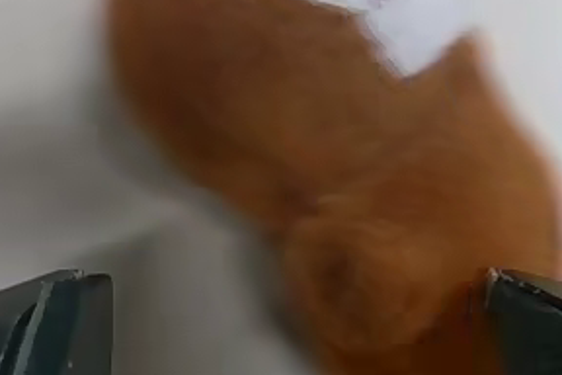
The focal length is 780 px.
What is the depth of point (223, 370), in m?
0.12
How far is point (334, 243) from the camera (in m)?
0.11
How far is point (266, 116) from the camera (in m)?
0.11
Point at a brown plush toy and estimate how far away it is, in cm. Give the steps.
Location: (303, 67)
Edge pixels: (276, 247), (493, 87)
Size in the image = sqrt((493 - 276)^2 + (247 - 87)^2) = 270 px
True size ≈ 4.3 cm
Distance from the camera = focal length * true size / size in the image = 780 * 4.3 / 270 = 12.4 cm
